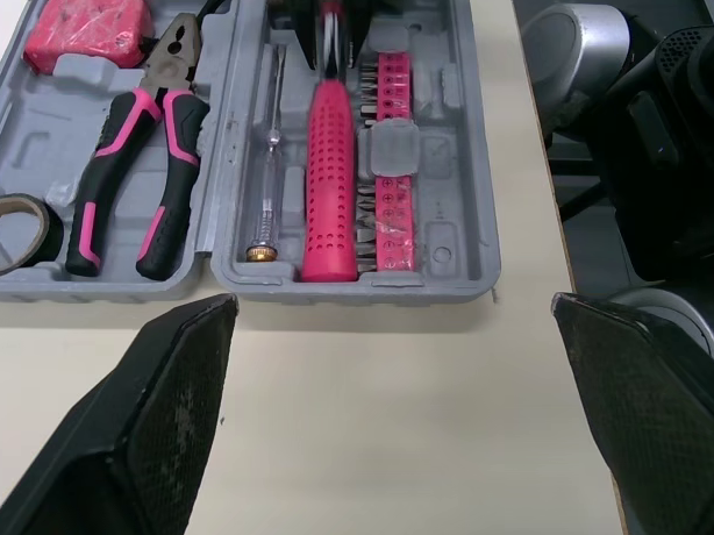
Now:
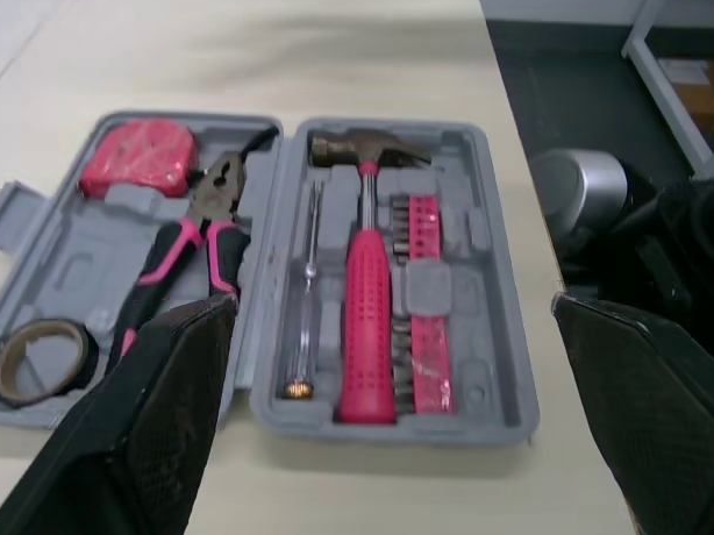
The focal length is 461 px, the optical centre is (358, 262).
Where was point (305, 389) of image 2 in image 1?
[267, 252]
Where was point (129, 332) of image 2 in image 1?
[89, 204]
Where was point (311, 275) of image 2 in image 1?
[273, 141]
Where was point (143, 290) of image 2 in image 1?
[101, 163]
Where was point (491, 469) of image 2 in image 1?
[454, 324]
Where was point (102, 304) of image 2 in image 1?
[61, 179]
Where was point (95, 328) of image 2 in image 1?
[56, 202]
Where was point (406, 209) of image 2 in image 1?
[375, 69]
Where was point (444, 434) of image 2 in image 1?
[404, 288]
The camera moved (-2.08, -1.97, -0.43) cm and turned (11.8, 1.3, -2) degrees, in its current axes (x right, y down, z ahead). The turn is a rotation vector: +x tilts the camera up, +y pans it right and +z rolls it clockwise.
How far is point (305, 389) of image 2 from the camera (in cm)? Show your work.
Same point in image 1: (267, 252)
Lens distortion: small
Without the rotation = (267, 252) rotated by (-11.8, -1.3, 2) degrees = (253, 345)
Disparity in x = 253 - 305 = -52 px
Pixels from centre = 253 - 358 = -105 px
Depth = (focal length · move right - pixels from centre · move ahead) / disparity = (461 · (-2.08) - (-105) · (-0.43)) / (-52) = (-958.88 - 45.15) / (-52) = -1004.03 / (-52) = 19.3 cm
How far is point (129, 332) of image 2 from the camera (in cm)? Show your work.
Same point in image 1: (89, 204)
Lens distortion: small
Without the rotation = (89, 204) rotated by (-11.8, -1.3, 2) degrees = (77, 290)
Disparity in x = 77 - 129 = -52 px
Pixels from centre = 77 - 358 = -281 px
Depth = (focal length · move right - pixels from centre · move ahead) / disparity = (461 · (-2.08) - (-281) · (-0.43)) / (-52) = (-958.88 - 120.83) / (-52) = -1079.71 / (-52) = 20.8 cm
